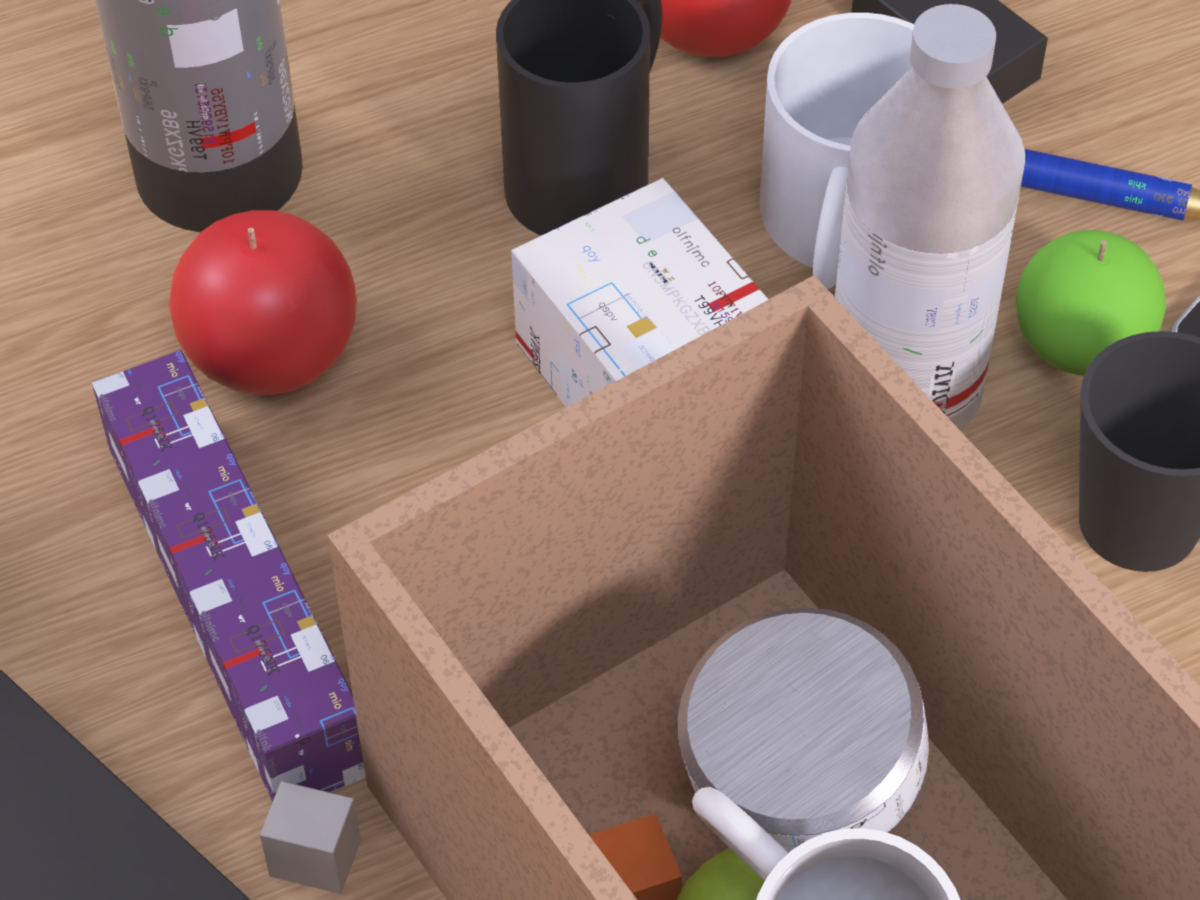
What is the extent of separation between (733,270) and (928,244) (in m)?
0.105

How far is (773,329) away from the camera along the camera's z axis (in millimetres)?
926

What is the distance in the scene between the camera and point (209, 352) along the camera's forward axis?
1079mm

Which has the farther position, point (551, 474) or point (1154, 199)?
point (1154, 199)

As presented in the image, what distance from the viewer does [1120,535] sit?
1045 mm

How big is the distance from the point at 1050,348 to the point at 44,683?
43.2 cm

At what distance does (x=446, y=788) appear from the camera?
0.895m

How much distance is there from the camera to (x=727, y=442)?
0.964 meters

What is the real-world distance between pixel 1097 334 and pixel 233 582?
36.6cm

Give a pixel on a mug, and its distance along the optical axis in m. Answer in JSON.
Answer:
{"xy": [576, 123], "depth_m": 1.109}

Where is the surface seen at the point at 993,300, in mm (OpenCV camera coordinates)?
(156, -59, 1047)

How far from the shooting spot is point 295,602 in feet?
3.289

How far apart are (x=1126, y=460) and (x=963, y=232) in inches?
4.18

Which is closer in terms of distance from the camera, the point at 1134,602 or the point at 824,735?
the point at 824,735

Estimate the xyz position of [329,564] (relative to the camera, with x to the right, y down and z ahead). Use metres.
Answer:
(-0.110, 0.046, 1.070)

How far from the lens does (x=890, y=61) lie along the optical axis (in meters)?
1.158

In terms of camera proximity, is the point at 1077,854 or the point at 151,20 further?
the point at 151,20

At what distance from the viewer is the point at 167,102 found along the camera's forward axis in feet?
3.641
